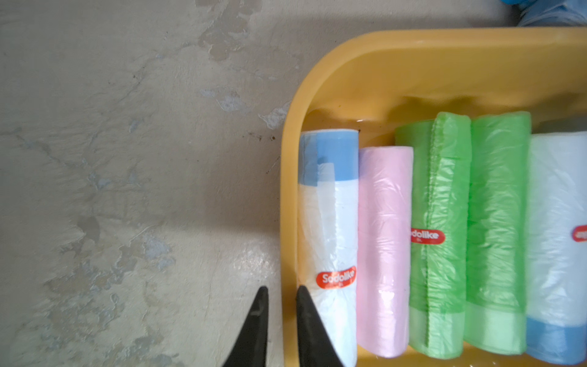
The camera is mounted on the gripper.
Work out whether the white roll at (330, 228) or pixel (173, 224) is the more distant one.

Pixel (173, 224)

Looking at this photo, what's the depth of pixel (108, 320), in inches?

6 inches

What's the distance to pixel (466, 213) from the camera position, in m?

0.14 meters

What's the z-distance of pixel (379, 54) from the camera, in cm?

10 centimeters

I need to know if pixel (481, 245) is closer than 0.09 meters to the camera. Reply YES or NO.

NO

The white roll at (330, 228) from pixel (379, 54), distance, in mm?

91 millimeters

